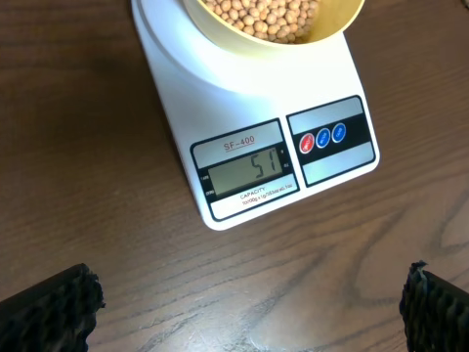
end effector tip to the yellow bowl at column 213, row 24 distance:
134 mm.
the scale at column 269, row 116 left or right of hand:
Right.
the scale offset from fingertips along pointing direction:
150 mm.
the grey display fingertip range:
133 mm.
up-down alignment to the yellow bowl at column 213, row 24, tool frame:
70 mm up.
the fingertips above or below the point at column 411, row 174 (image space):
Below.
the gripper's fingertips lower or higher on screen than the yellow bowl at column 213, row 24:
Lower.
